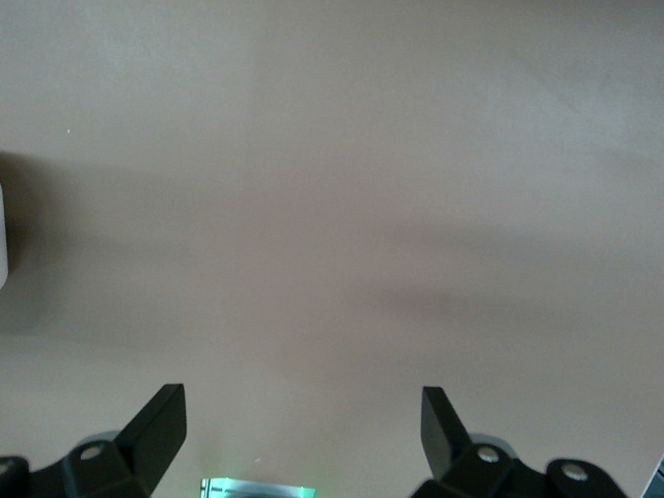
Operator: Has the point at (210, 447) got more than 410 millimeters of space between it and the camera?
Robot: yes
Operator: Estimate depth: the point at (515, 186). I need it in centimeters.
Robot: Roughly 53.9 centimeters from the viewpoint.
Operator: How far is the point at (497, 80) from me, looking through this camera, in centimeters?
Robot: Roughly 49.7 centimeters from the viewpoint.
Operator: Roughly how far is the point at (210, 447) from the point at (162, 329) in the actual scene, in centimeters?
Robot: Somewhere around 22.4 centimeters.
